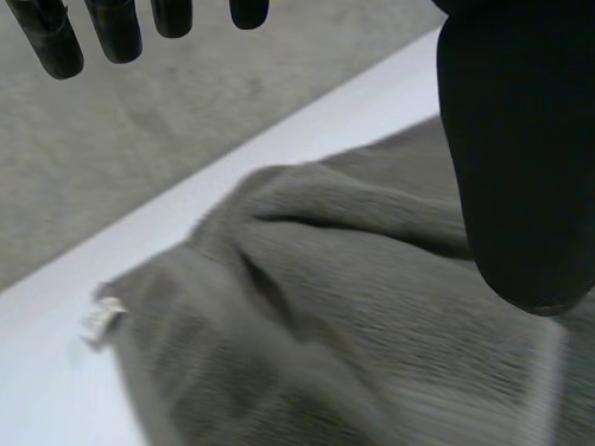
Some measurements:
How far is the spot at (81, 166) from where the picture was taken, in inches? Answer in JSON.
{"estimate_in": 24.3}
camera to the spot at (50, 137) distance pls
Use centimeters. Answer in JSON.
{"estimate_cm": 58.8}
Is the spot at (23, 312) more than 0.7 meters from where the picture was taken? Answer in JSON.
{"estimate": false}
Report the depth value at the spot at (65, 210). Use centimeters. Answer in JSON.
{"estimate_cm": 61.6}
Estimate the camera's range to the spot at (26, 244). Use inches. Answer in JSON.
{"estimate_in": 23.5}
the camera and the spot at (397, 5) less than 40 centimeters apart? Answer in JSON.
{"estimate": false}
